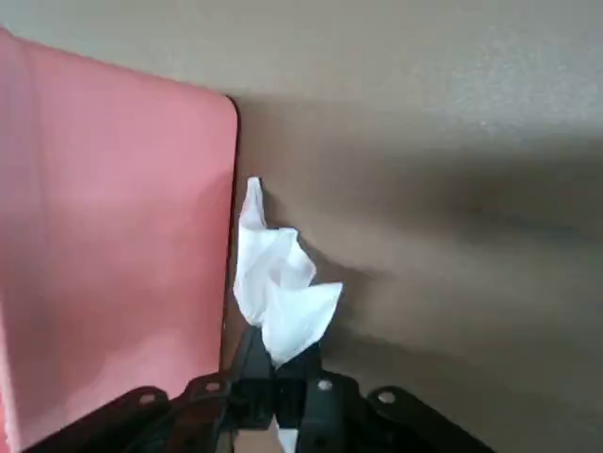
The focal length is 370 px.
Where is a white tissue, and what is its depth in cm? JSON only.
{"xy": [277, 299], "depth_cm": 13.7}
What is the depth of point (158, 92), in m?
0.13
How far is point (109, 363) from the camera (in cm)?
13.6
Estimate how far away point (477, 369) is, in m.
0.13
